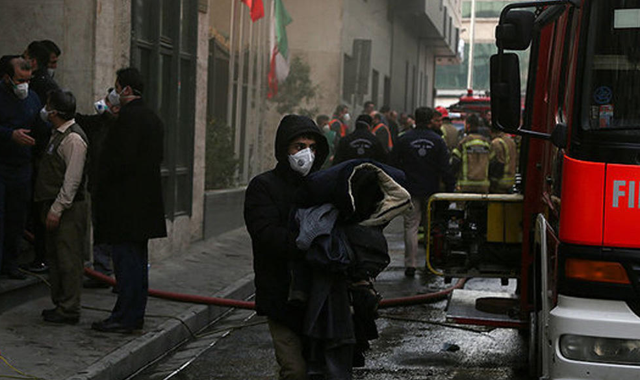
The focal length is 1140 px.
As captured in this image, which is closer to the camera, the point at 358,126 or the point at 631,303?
the point at 631,303

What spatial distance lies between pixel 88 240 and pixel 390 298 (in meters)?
3.07

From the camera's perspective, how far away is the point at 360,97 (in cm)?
2981

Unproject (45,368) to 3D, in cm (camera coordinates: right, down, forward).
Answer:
(-177, 115, 729)

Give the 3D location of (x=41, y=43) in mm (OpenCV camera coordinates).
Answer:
(-2456, -1291, 9984)

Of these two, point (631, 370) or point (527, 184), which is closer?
point (631, 370)

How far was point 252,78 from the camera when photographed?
19839 millimetres

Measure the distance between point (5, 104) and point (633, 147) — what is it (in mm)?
5481

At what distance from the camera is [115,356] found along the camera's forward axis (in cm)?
779

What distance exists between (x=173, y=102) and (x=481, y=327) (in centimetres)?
524

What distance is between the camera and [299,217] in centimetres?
509

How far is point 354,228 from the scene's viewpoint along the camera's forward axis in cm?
505

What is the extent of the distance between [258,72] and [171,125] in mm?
7013

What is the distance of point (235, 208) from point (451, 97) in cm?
6379

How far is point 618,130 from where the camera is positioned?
19.2 ft

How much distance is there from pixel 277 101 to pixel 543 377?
1875cm

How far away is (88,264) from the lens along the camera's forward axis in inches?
435

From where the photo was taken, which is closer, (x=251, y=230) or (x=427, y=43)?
(x=251, y=230)

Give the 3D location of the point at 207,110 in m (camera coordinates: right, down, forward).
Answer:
(-1.63, -1.15, 16.49)

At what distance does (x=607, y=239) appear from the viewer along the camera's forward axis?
18.8ft

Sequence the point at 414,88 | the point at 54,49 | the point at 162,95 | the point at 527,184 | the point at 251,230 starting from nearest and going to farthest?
1. the point at 251,230
2. the point at 527,184
3. the point at 54,49
4. the point at 162,95
5. the point at 414,88

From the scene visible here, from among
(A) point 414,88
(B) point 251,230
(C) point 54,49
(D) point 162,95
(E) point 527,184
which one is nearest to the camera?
(B) point 251,230

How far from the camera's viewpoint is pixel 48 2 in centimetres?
1077
